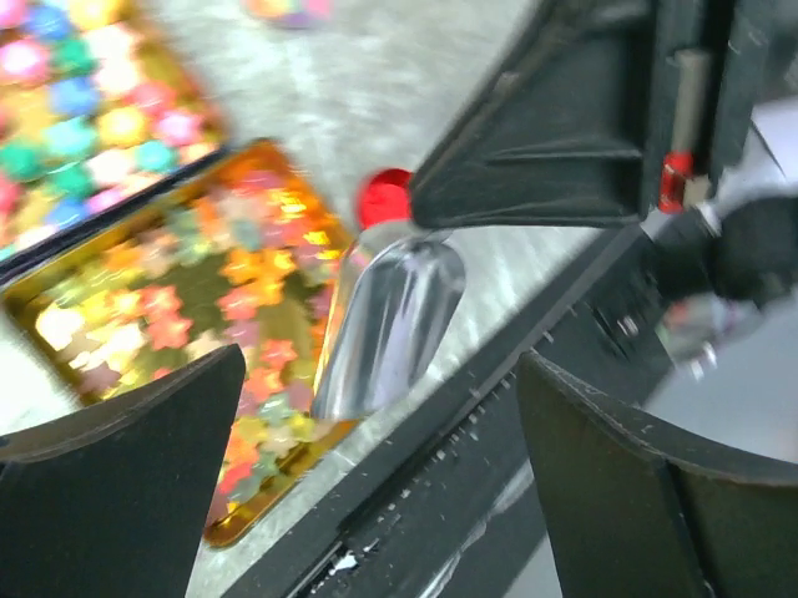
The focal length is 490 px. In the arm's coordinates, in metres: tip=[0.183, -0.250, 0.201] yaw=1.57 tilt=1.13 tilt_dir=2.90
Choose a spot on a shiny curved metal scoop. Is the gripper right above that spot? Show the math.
Shiny curved metal scoop: at (400, 287)
Spot straight below the gripper: (263, 377)
Gap right in the image ≈ 0.026 m
Gap up in the image ≈ 0.033 m
Image right, in the arm's axes = (cos(yaw), sin(yaw)) = (cos(1.57), sin(1.57)) = (0.001, 1.000)
Image up, in the arm's axes = (-sin(yaw), cos(yaw)) = (-1.000, 0.001)
Move = gap right × image right + gap up × image up = 0.026 × (0.001, 1.000) + 0.033 × (-1.000, 0.001) = (-0.033, 0.026) m
Target = tip + move = (0.183, -0.250) + (-0.033, 0.026) = (0.150, -0.224) m
Length of the move = √((-0.033)² + 0.026²) = 0.042 m
Lined up (within 0.02 m)? 0.042 ≥ 0.02, so no
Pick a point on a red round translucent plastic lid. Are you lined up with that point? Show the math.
Red round translucent plastic lid: at (383, 198)
Spot straight below the gripper: (263, 377)
Gap right in the image ≈ 0.081 m
Gap up in the image ≈ 0.136 m
Image right, in the arm's axes = (cos(yaw), sin(yaw)) = (cos(1.57), sin(1.57)) = (0.001, 1.000)
Image up, in the arm's axes = (-sin(yaw), cos(yaw)) = (-1.000, 0.001)
Move = gap right × image right + gap up × image up = 0.081 × (0.001, 1.000) + 0.136 × (-1.000, 0.001) = (-0.136, 0.081) m
Target = tip + move = (0.183, -0.250) + (-0.136, 0.081) = (0.047, -0.169) m
Length of the move = √((-0.136)² + 0.081²) = 0.158 m
Lined up (within 0.02 m)? 0.158 ≥ 0.02, so no
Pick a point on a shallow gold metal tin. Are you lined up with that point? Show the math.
Shallow gold metal tin: at (29, 295)
Spot straight below the gripper: (263, 377)
Gap right in the image ≈ -0.127 m
Gap up in the image ≈ 0.039 m
Image right, in the arm's axes = (cos(yaw), sin(yaw)) = (cos(1.57), sin(1.57)) = (0.001, 1.000)
Image up, in the arm's axes = (-sin(yaw), cos(yaw)) = (-1.000, 0.001)
Move = gap right × image right + gap up × image up = -0.127 × (0.001, 1.000) + 0.039 × (-1.000, 0.001) = (-0.039, -0.127) m
Target = tip + move = (0.183, -0.250) + (-0.039, -0.127) = (0.144, -0.377) m
Length of the move = √((-0.039)² + (-0.127)²) = 0.133 m
Lined up (within 0.02 m)? 0.133 ≥ 0.02, so no
